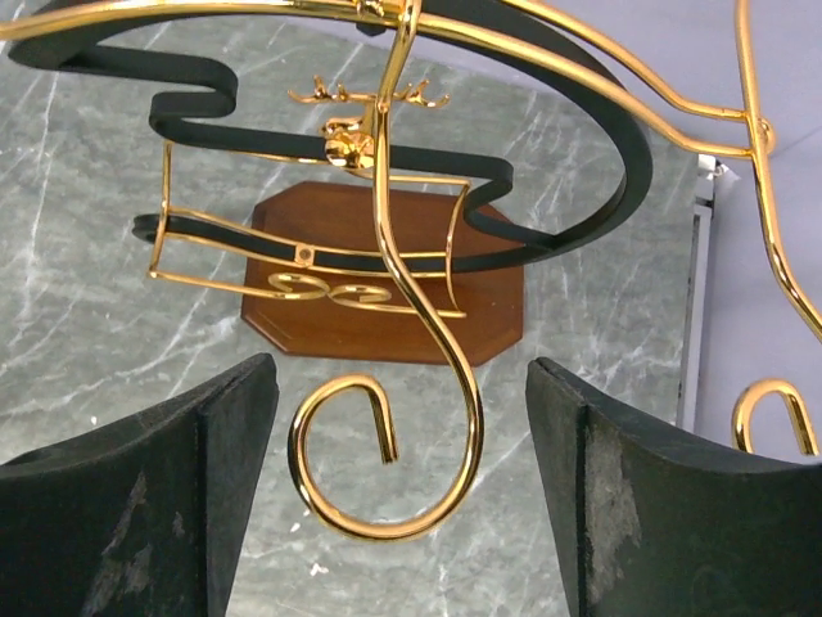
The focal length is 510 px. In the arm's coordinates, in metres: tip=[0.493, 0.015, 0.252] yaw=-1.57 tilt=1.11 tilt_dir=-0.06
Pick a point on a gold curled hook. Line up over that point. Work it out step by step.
Gold curled hook: pixel (383, 532)
Where the gripper would land: (379, 398)
Error right in the image ≈ -0.008 m
Error up in the image ≈ -0.043 m
Image right, in the arm's axes = (cos(yaw), sin(yaw)) = (cos(-1.57), sin(-1.57)) = (0.001, -1.000)
Image up, in the arm's axes = (-sin(yaw), cos(yaw)) = (1.000, 0.001)
Move = error right × image right + error up × image up = -0.008 × (0.001, -1.000) + (-0.043) × (1.000, 0.001) = (-0.043, 0.008) m
Target = tip + move = (0.493, 0.015) + (-0.043, 0.008) = (0.450, 0.023) m
Length of the move = √((-0.043)² + 0.008²) = 0.044 m
Lined up already (within 0.02 m)? 0.044 ≥ 0.02, so no
